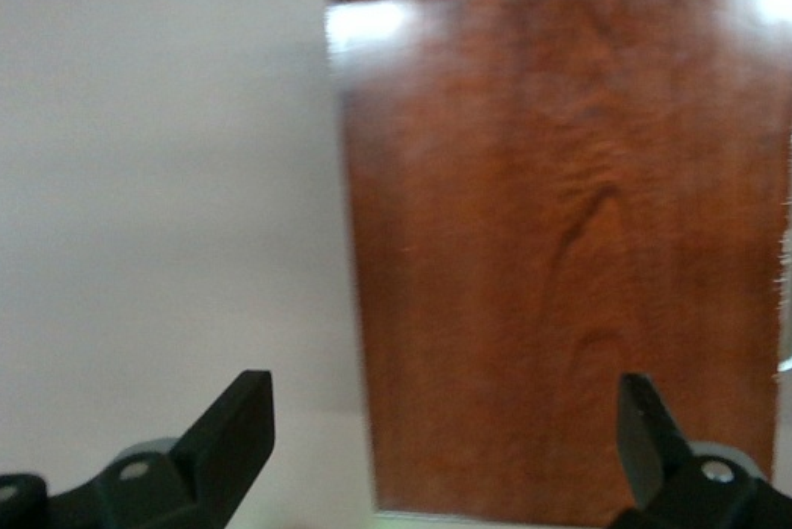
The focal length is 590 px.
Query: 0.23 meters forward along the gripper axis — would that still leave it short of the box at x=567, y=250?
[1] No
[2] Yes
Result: [1]
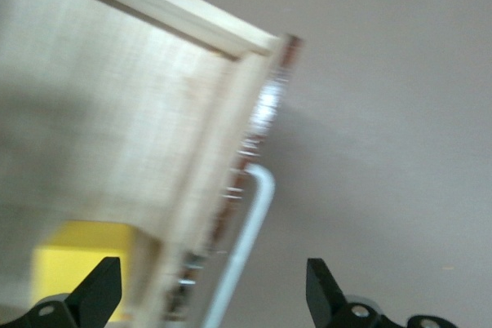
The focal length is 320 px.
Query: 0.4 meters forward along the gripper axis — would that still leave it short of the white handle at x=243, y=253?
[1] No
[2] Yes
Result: [1]
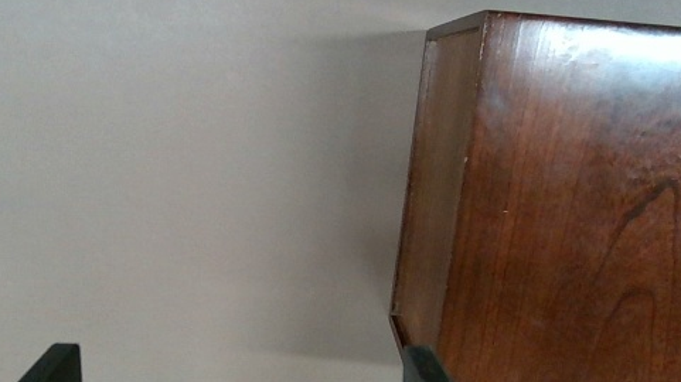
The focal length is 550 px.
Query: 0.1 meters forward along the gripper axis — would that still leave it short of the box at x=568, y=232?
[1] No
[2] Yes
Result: [2]
